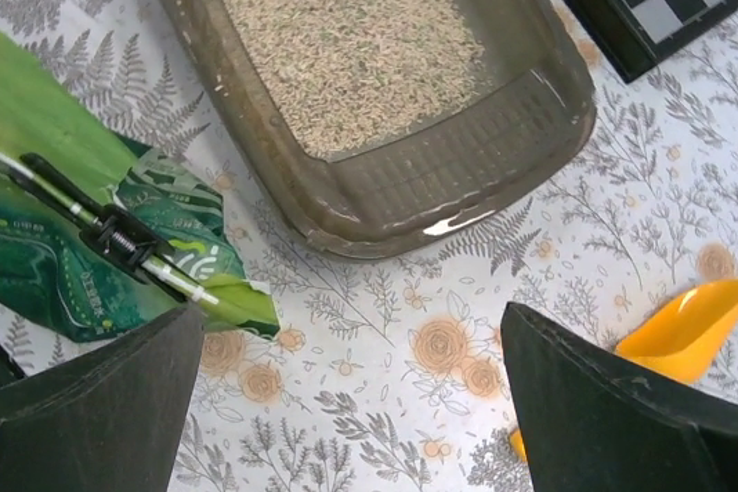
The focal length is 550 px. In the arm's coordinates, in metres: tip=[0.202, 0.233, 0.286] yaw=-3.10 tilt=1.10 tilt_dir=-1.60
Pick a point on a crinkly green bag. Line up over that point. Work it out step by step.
Crinkly green bag: pixel (94, 299)
Going straight down, the gripper lands at: (308, 350)
Gap right in the picture ~ -0.120 m
Gap up in the picture ~ 0.022 m
Picture right, in the arm's axes = (cos(yaw), sin(yaw)) = (cos(-3.10), sin(-3.10)) = (-0.999, -0.042)
Picture up, in the arm's axes = (-sin(yaw), cos(yaw)) = (0.042, -0.999)
Move = gap right * picture right + gap up * picture up = -0.120 * (-0.999, -0.042) + 0.022 * (0.042, -0.999) = (0.121, -0.017) m
New position = tip + move = (0.202, 0.233) + (0.121, -0.017) = (0.323, 0.216) m
Length of the move = sqrt(0.121**2 + (-0.017)**2) = 0.122 m
Lined up already (within 0.02 m)? 0.122 >= 0.02, so no
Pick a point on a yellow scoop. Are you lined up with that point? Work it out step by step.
Yellow scoop: pixel (680, 340)
Going straight down, the gripper lands at: (308, 350)
Gap right in the picture ~ 0.280 m
Gap up in the picture ~ 0.006 m
Picture right, in the arm's axes = (cos(yaw), sin(yaw)) = (cos(-3.10), sin(-3.10)) = (-0.999, -0.042)
Picture up, in the arm's axes = (-sin(yaw), cos(yaw)) = (0.042, -0.999)
Move = gap right * picture right + gap up * picture up = 0.280 * (-0.999, -0.042) + 0.006 * (0.042, -0.999) = (-0.279, -0.018) m
New position = tip + move = (0.202, 0.233) + (-0.279, -0.018) = (-0.077, 0.215) m
Length of the move = sqrt((-0.279)**2 + (-0.018)**2) = 0.280 m
Lined up (within 0.02 m)? 0.280 >= 0.02, so no
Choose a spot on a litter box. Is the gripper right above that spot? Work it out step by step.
Litter box: pixel (391, 68)
Going straight down, the gripper lands at: (308, 350)
Gap right in the picture ~ 0.061 m
Gap up in the picture ~ 0.224 m
Picture right, in the arm's axes = (cos(yaw), sin(yaw)) = (cos(-3.10), sin(-3.10)) = (-0.999, -0.042)
Picture up, in the arm's axes = (-sin(yaw), cos(yaw)) = (0.042, -0.999)
Move = gap right * picture right + gap up * picture up = 0.061 * (-0.999, -0.042) + 0.224 * (0.042, -0.999) = (-0.052, -0.226) m
New position = tip + move = (0.202, 0.233) + (-0.052, -0.226) = (0.150, 0.007) m
Length of the move = sqrt((-0.052)**2 + (-0.226)**2) = 0.232 m
Lined up (within 0.02 m)? 0.232 >= 0.02, so no
